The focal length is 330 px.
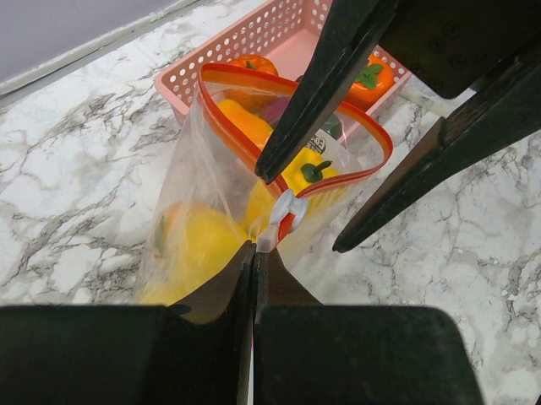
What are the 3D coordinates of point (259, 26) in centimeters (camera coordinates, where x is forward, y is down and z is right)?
(44.9, -24.6, -2.0)

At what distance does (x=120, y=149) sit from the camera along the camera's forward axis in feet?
1.41

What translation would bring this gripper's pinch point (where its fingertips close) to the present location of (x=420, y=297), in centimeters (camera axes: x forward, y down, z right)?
(23.7, 8.8, 17.9)

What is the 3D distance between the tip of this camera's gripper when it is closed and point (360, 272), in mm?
273

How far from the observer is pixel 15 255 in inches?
14.35

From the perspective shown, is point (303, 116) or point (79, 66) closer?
point (303, 116)

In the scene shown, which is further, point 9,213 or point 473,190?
point 473,190

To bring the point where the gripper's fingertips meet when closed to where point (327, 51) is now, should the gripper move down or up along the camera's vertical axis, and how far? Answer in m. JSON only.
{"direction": "up", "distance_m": 0.063}

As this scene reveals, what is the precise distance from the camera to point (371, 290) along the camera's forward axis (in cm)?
38.4

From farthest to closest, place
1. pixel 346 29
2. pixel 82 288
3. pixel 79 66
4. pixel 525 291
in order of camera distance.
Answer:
pixel 79 66 > pixel 525 291 > pixel 82 288 > pixel 346 29

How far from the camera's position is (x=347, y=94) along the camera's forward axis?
1.421ft

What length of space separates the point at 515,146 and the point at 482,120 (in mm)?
513

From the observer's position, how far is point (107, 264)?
369 millimetres

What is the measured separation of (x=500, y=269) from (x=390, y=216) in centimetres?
39.8

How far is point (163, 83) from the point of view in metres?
0.38

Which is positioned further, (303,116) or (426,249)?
(426,249)

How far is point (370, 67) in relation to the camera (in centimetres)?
43.5

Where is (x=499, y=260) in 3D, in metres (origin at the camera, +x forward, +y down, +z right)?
(0.414, 0.067, 0.285)

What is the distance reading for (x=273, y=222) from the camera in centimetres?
12.8

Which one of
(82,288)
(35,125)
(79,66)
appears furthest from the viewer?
(79,66)

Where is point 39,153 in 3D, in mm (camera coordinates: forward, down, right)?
(417, -69, -298)

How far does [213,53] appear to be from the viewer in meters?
0.42

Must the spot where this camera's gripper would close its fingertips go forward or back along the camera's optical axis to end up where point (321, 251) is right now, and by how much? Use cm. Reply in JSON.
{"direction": "forward", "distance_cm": 24.8}

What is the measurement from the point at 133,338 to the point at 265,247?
0.10 metres

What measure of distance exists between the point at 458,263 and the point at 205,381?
431mm

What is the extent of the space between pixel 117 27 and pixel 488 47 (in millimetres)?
566

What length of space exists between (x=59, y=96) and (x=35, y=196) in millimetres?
153
